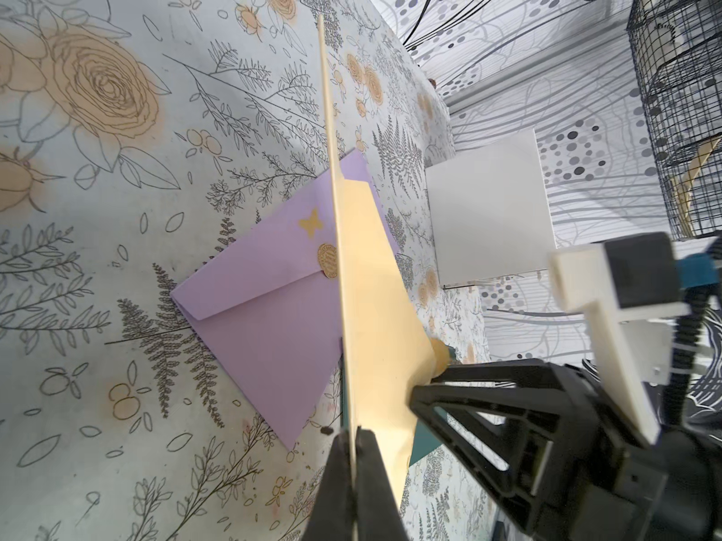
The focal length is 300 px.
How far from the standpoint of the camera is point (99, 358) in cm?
11.0

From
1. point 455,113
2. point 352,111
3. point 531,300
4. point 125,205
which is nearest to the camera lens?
point 125,205

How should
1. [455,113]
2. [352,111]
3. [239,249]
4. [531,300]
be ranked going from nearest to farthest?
[239,249] < [352,111] < [531,300] < [455,113]

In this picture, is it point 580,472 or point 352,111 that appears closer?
point 580,472

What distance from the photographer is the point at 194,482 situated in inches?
5.18

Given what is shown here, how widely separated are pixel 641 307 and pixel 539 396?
60 millimetres

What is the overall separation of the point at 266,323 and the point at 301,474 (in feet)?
0.29

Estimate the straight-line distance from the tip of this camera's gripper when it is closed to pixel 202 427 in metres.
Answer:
0.08

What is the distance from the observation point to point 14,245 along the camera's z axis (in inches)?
3.76

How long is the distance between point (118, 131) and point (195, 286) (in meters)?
0.07

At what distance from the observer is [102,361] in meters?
0.11

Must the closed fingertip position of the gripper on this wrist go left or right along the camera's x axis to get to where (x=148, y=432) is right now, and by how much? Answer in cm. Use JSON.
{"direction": "left", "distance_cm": 8.3}

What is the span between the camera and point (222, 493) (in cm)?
14.1

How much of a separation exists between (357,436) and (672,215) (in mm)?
694

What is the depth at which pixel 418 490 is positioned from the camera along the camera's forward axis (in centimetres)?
30.5

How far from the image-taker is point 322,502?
6.6 centimetres

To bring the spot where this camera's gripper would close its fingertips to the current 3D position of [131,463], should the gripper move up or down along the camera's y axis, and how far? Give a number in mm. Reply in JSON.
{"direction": "down", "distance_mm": 19}

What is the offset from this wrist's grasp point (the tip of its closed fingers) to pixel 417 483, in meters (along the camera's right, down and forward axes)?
(0.060, 0.149, 0.212)

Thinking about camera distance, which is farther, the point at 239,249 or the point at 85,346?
the point at 239,249

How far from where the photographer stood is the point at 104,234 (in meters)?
0.12

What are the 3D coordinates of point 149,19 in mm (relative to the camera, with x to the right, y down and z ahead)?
(-103, -114, 144)

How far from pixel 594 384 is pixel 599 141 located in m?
0.60

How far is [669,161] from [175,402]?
75.8 centimetres

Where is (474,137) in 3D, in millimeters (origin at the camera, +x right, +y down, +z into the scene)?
(257, -284, 706)

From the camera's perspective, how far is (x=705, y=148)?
0.49m

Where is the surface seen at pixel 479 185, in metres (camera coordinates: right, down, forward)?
(0.163, -0.109, 0.426)

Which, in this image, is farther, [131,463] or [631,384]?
[631,384]
